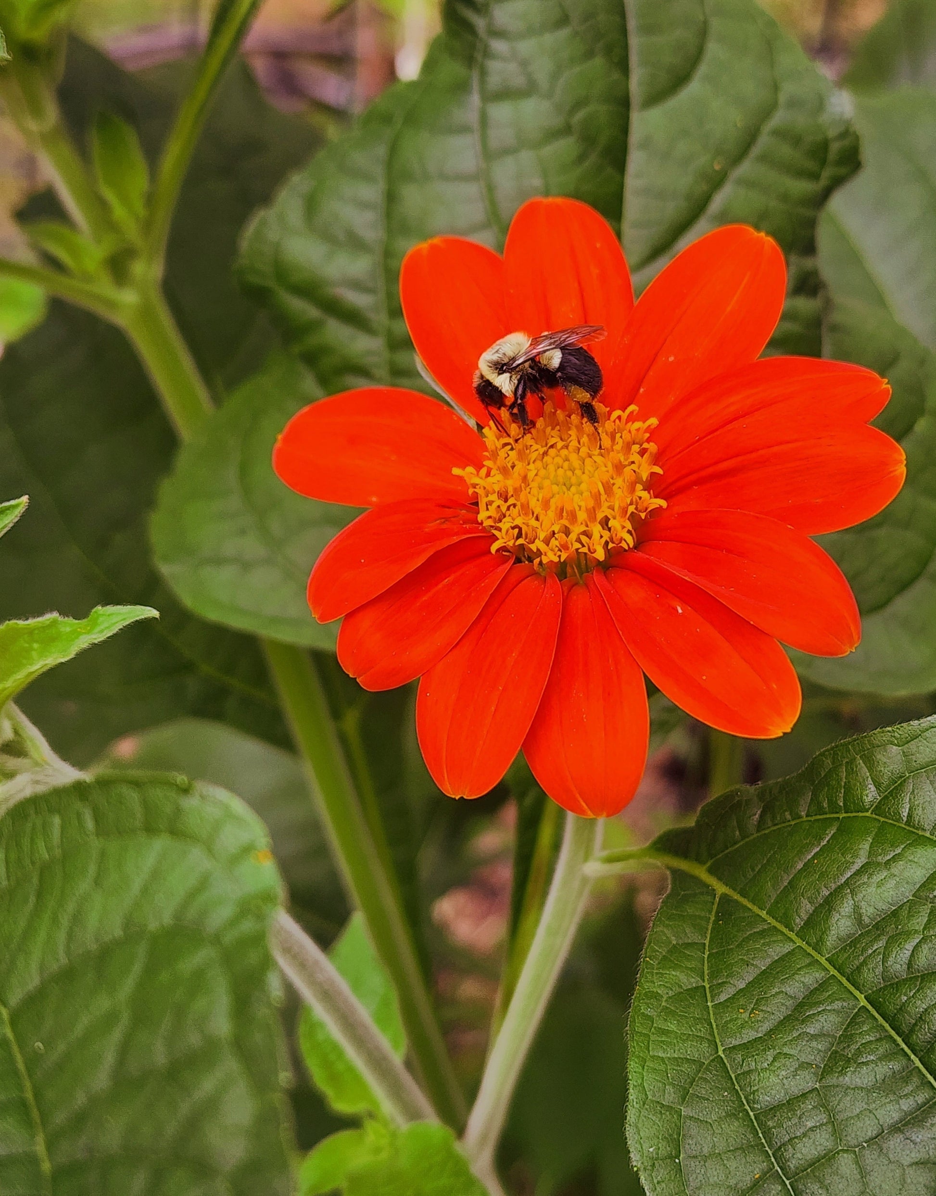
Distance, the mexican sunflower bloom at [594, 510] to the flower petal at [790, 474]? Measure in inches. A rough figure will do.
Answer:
About 1 inch.
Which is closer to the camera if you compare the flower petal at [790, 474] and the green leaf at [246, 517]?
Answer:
The flower petal.
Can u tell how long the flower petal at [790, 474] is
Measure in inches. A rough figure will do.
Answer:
About 1 inch.
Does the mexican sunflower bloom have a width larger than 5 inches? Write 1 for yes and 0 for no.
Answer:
0
